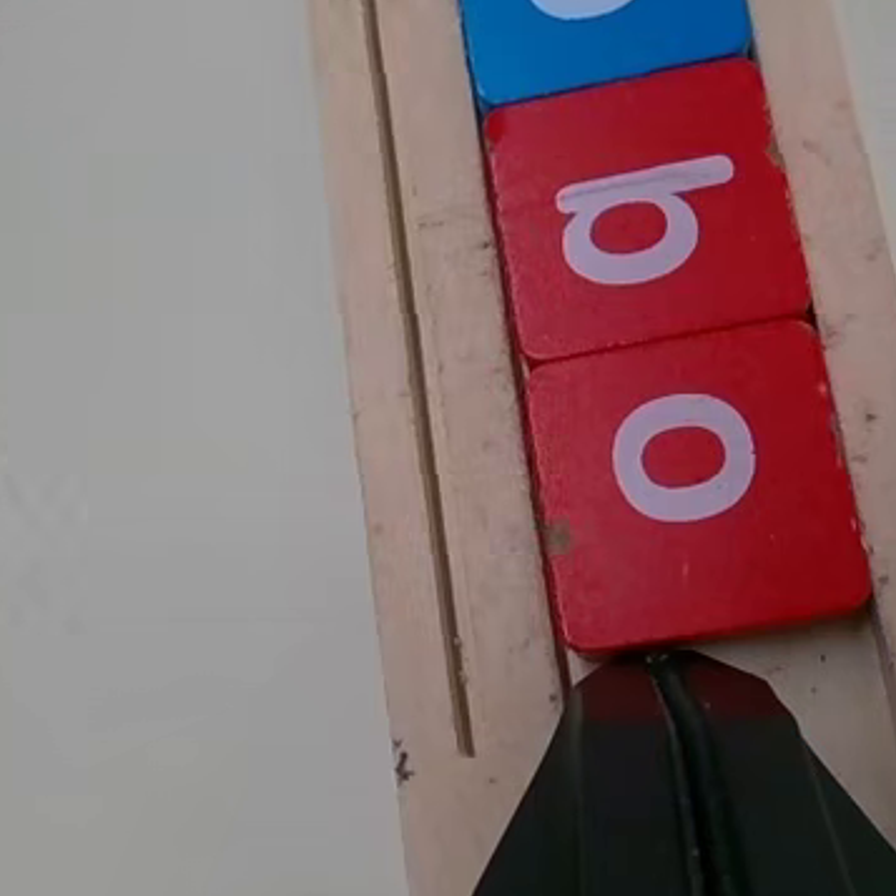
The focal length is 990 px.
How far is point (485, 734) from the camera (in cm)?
10.1
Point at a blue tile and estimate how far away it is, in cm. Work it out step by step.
Pixel: (538, 43)
Edge pixels: (470, 48), (746, 48)
Size in the image = 746 - 470 = 276 px
Actual size ≈ 3.0 cm
Distance = focal length · actual size / size in the image = 990 · 3.0 / 276 = 10.8 cm
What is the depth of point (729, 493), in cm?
9.8
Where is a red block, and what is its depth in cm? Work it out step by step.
Pixel: (638, 192)
Edge pixels: (501, 235), (785, 183)
Size in the image = √((785 - 501)² + (235 - 183)²) = 289 px
Actual size ≈ 3.0 cm
Distance = focal length · actual size / size in the image = 990 · 3.0 / 289 = 10.3 cm
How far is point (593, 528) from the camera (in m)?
0.098
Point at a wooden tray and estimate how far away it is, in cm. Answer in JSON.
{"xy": [889, 696], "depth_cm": 9.9}
